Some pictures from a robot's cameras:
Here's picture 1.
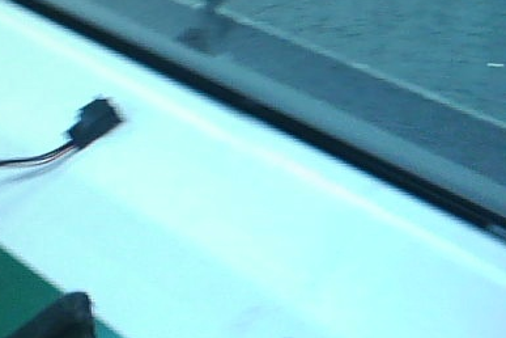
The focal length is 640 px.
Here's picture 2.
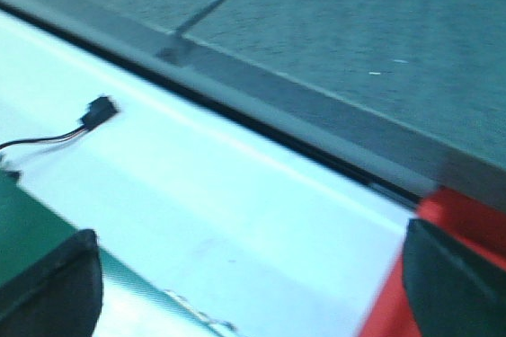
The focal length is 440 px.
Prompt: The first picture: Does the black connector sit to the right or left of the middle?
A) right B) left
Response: B

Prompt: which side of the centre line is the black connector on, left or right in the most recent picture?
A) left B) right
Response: A

